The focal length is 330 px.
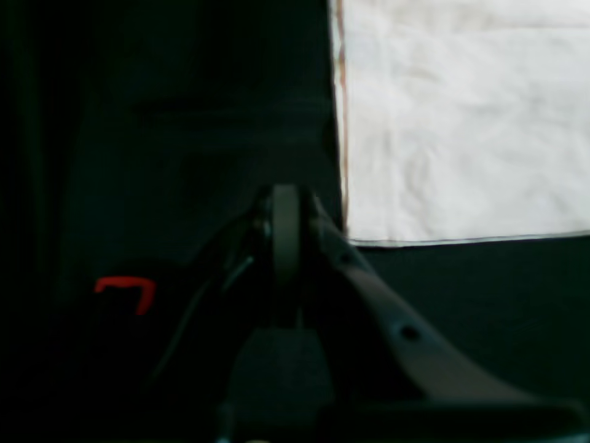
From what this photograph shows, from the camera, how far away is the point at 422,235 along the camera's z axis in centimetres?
15.2

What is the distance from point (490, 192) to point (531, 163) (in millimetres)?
25

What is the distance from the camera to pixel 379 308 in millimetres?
70

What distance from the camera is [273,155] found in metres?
0.18

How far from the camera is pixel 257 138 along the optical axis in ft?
0.61

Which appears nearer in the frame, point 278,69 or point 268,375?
point 268,375

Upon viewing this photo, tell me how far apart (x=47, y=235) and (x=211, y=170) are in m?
0.10

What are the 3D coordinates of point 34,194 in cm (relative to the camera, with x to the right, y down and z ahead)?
(-15.2, -1.6, 18.8)

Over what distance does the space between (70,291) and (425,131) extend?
197 mm

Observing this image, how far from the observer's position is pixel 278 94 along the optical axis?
195 millimetres

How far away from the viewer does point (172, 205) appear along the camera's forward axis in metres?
0.18

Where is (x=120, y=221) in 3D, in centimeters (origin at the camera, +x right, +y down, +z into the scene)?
(-9.4, 0.0, 17.6)

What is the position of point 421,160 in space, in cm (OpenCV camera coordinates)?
(6.2, -3.0, 16.7)

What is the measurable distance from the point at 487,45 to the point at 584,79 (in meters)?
0.05

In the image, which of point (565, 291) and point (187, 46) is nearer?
point (565, 291)

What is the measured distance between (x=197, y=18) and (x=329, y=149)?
0.475ft

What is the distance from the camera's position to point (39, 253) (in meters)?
0.17

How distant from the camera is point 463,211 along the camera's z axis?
0.15m

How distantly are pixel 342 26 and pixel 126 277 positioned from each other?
0.19 m

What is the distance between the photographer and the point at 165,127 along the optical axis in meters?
0.20
